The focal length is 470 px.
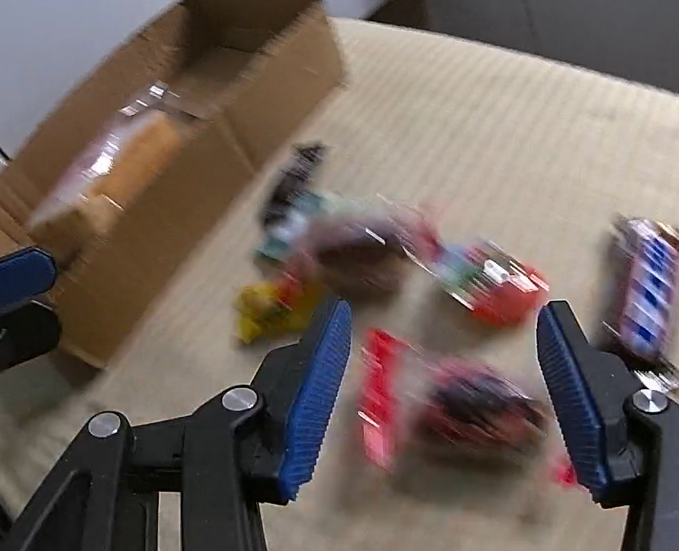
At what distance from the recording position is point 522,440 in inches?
5.77

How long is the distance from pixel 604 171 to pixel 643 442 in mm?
182

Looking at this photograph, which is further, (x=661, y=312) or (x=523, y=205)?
(x=523, y=205)

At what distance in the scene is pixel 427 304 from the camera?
20.8 cm

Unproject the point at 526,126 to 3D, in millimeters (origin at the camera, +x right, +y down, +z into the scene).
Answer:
(102, -81, 234)

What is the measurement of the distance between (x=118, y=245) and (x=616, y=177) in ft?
0.820

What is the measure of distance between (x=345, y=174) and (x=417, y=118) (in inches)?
2.17

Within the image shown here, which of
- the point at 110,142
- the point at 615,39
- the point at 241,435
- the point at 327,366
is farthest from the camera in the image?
the point at 615,39

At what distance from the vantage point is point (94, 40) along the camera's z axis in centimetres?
34.2

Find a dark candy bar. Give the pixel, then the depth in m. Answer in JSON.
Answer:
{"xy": [647, 288], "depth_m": 0.155}

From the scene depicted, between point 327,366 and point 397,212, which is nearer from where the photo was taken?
point 327,366

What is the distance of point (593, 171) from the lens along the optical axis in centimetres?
20.8

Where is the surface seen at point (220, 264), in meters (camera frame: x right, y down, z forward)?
(-0.067, -0.004, 0.257)

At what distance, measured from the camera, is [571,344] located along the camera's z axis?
93 millimetres

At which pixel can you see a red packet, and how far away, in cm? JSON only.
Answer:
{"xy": [475, 410], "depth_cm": 15.2}

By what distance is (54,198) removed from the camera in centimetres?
24.9

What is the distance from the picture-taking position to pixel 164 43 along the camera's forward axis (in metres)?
0.343

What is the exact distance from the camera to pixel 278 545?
17.5 centimetres

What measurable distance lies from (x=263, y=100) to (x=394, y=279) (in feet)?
0.417
